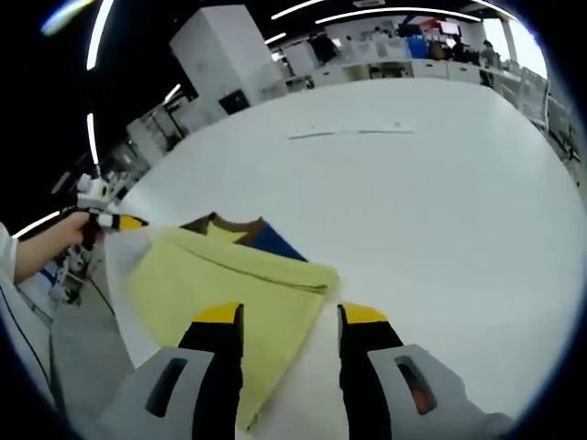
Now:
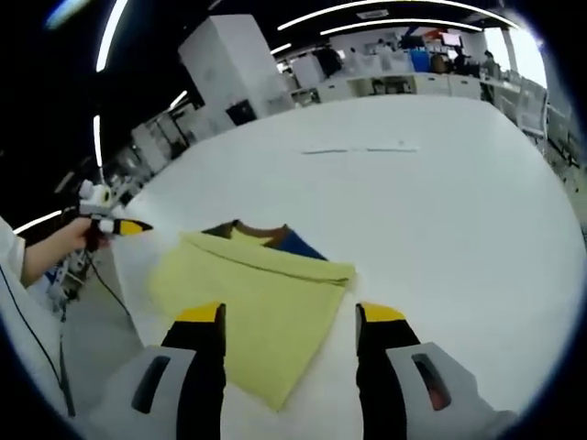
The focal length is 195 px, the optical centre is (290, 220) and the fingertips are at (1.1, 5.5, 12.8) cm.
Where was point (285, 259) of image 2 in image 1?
[259, 259]
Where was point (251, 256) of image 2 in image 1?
[225, 255]
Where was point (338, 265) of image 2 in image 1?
[317, 267]
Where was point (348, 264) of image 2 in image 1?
[329, 268]
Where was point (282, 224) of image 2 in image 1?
[258, 216]
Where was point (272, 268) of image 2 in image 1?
[246, 269]
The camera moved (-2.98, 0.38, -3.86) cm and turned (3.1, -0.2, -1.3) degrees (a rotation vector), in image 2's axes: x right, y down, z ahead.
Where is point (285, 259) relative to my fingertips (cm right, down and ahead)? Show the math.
Same point in image 1: (259, 259)
Lens distortion: small
With the camera's turn undone = (259, 259) rotated by (-3.1, 0.2, 1.3) degrees = (258, 269)
Parallax in x = 258 - 285 = -27 px
Pixels from centre = 258 - 290 = -32 px
Depth = (focal length · move right - pixels from centre · move ahead) / parallax = (195 · (-2.98) - (-32) · (-3.86)) / (-27) = (-581.1 - 123.52) / (-27) = -704.62 / (-27) = 26.1 cm
Right of the camera = (x - centre x) · depth / focal length = (285 - 290) · 26.1 / 195 = -0.7 cm
Down from the camera = (y - centre y) · depth / focal length = (259 - 220) · 26.1 / 195 = 5.2 cm
From the fingertips = (right, down, depth) - fingertips = (-0.7, 5.2, 26.1) - (1.1, 5.5, 12.8) = (-1.8, -0.3, 13.3) cm
If I closed now, would that point be between the fingertips? no
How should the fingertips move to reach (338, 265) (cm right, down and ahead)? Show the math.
Same point in image 1: (317, 267)
Lens distortion: too large to triangulate
Depth ≈ 21.4 cm
Right of the camera ≈ 5.5 cm
Down from the camera ≈ 5.1 cm
From the fingertips = (right, down, depth) - fingertips = (5.5, 5.1, 21.4) - (1.1, 5.5, 12.8) = (4.4, -0.4, 8.6) cm
If I closed now, would that point be between the fingertips? no
